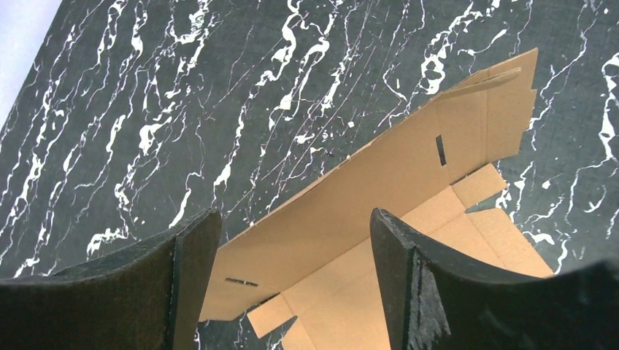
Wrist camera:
How much distance separates the camera from the cardboard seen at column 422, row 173? Use metres. 0.261
What lateral correction lines the TCP up with the cardboard? Use metres. Positive means left. -0.102
